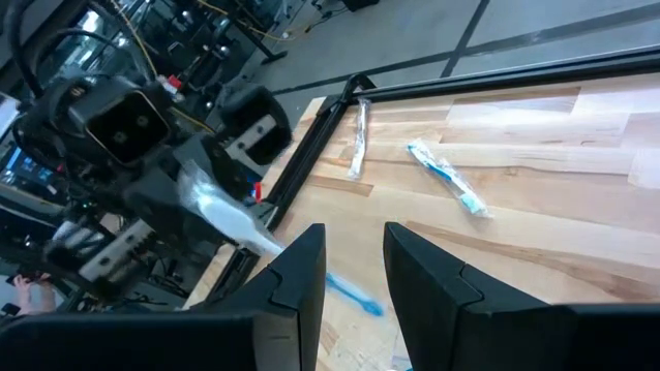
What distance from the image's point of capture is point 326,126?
2.460 ft

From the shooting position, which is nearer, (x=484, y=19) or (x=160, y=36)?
(x=484, y=19)

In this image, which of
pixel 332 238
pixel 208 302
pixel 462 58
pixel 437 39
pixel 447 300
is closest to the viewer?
pixel 447 300

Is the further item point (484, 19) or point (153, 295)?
point (484, 19)

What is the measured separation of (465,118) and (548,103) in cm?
11.1

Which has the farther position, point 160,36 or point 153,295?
point 160,36

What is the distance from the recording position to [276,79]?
4220mm

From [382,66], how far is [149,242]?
2571 millimetres

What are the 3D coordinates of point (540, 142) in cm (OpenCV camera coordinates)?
(25.1, -5.2, 40.0)

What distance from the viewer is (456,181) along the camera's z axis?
1.438 feet

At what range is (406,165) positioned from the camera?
53.6 centimetres

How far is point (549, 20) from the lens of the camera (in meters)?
1.66

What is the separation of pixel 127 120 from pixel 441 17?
2.62m

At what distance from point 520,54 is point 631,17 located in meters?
0.41

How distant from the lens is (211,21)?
4046mm

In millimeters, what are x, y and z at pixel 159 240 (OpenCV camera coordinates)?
(-122, 39, 240)

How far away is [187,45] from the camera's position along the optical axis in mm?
3857

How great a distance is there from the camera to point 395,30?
2754mm

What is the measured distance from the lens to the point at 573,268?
31.1 centimetres

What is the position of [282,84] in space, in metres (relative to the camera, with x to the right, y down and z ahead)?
(-0.552, -1.189, 3.939)

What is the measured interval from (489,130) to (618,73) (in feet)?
0.47

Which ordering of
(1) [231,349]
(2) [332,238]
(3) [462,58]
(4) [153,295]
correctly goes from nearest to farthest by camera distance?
(1) [231,349], (2) [332,238], (4) [153,295], (3) [462,58]

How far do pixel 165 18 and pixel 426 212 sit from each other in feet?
14.16
